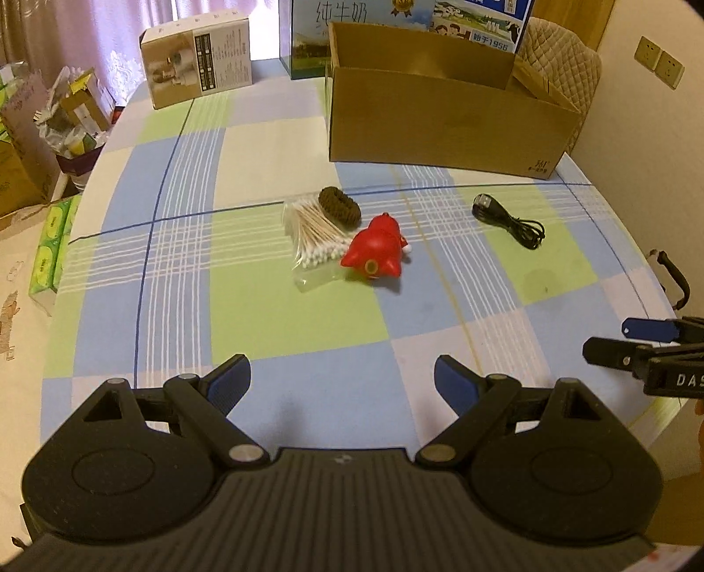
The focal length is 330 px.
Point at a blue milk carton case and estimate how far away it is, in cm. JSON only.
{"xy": [421, 16], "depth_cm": 45.3}
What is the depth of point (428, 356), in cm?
26.0
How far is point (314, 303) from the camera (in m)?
0.280
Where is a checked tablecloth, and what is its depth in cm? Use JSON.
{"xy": [281, 308], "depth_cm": 27.5}
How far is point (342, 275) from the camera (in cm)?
29.8
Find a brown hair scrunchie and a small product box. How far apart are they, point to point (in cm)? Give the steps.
Brown hair scrunchie: at (339, 206), depth ≈ 31.0 cm
Small product box: at (198, 61), depth ≈ 40.8 cm
Gap in the image plane ≈ 36.5 cm
Depth gap = 40.8 - 31.0 = 9.8 cm
Total distance = √(gap in the image plane² + depth gap²) = √(36.5² + 9.8²) = 37.8 cm
